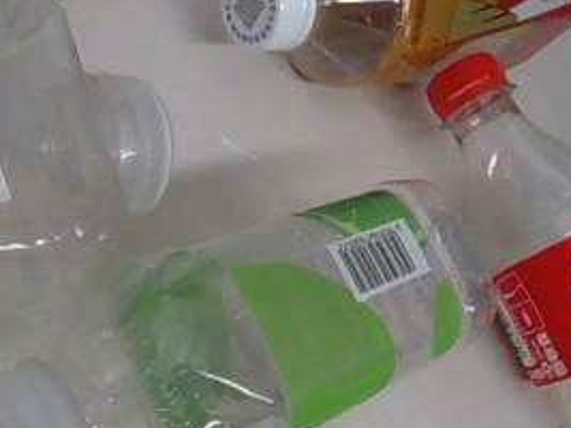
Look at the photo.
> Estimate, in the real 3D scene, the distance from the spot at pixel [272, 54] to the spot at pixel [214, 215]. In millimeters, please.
87 mm.
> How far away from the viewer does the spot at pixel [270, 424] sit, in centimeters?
19.2 cm.
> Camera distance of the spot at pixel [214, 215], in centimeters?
28.3 cm.
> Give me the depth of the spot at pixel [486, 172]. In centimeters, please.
34.1 cm.
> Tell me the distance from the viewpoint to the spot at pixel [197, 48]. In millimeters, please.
317 mm.
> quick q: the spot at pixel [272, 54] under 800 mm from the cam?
Yes.
